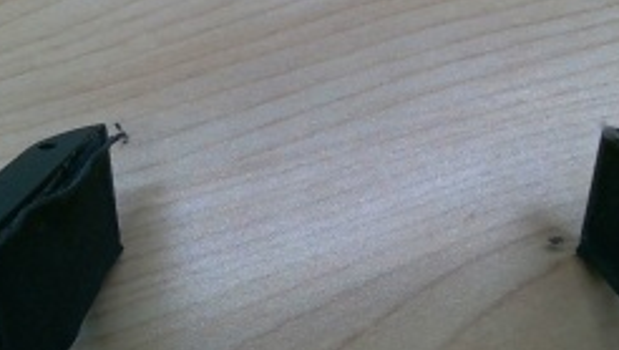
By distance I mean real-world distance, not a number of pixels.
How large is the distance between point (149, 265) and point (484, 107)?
2.90 inches

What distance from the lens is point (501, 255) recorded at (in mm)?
102

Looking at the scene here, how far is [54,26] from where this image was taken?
4.73 inches

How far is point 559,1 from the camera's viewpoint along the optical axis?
125mm

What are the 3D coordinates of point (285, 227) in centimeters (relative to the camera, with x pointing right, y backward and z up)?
(-0.5, -10.3, -1.0)

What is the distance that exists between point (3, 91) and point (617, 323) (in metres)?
0.128

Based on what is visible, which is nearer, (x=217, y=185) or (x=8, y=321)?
(x=8, y=321)

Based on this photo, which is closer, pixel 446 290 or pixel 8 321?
pixel 8 321

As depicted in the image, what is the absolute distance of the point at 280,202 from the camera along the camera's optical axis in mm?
105

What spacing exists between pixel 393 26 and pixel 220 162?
1.95 inches

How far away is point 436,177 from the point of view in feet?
0.353

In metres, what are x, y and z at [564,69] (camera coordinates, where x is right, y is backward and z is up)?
(0.055, -0.118, 0.023)

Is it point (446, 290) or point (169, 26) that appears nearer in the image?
point (446, 290)

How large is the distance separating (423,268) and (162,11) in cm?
8.0

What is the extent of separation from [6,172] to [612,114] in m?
0.112

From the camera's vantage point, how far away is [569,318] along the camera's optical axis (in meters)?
0.098

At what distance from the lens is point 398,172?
10.8 centimetres

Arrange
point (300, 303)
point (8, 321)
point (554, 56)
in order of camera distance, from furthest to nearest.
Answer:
1. point (554, 56)
2. point (300, 303)
3. point (8, 321)

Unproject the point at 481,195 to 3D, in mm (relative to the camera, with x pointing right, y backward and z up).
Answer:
(33, -106, -4)

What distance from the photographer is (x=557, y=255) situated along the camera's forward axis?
0.335 ft

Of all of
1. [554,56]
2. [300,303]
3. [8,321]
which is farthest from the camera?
[554,56]

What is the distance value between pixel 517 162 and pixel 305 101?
44 mm

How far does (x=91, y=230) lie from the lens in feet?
0.264
